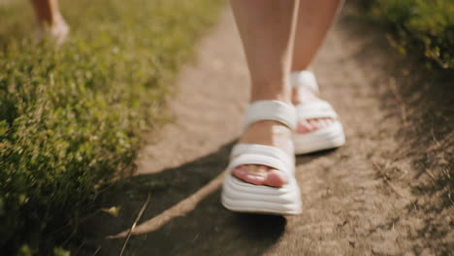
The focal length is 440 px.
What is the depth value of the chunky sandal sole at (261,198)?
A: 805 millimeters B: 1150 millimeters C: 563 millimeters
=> C
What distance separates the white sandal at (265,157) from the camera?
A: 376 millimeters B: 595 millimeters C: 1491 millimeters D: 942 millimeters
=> B
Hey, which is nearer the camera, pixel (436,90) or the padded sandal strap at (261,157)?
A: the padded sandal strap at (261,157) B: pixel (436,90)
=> A
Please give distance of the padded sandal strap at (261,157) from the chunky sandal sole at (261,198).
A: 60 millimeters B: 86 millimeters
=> A
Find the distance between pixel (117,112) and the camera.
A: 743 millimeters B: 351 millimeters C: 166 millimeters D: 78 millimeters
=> A
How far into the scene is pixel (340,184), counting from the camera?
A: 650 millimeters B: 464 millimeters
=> A
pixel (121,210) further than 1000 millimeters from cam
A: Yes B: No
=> B
